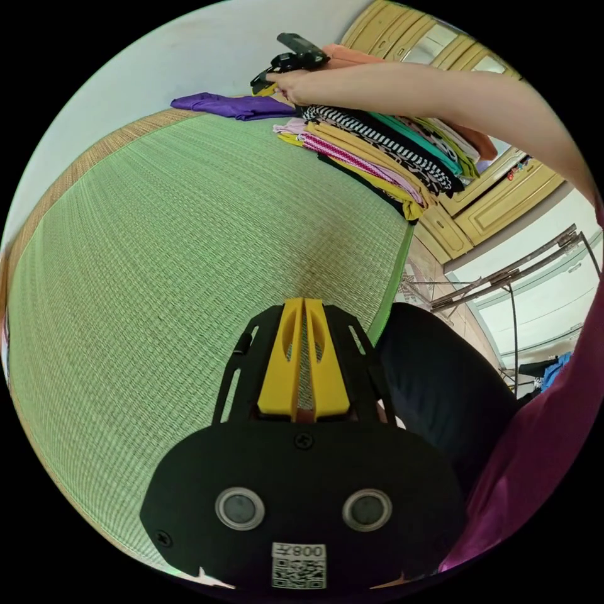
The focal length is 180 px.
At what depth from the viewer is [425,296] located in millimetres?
1776

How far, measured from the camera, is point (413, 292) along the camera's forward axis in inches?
68.12
